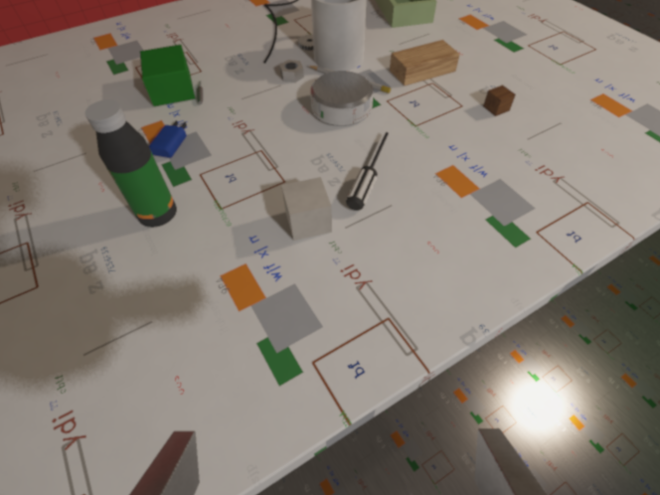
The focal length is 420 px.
**how far away is the can seen at (341, 97) from the camera in this shot
[centimeters] No need to be exact. Return JSON.**
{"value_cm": 56}

**Please estimate how far the plug seen at (200, 92) lies from the bottle seen at (131, 164). [centimeters] No need to be exact. Return JSON.**
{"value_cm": 25}

**Tell me how far into the scene the bottle seen at (131, 164) sits, measured from the camera. [centimeters] No need to be exact. Return JSON.**
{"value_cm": 41}

**i need the depth for the screwdriver seen at (364, 183)
[centimeters] No need to be exact. Return JSON.**
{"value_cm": 48}

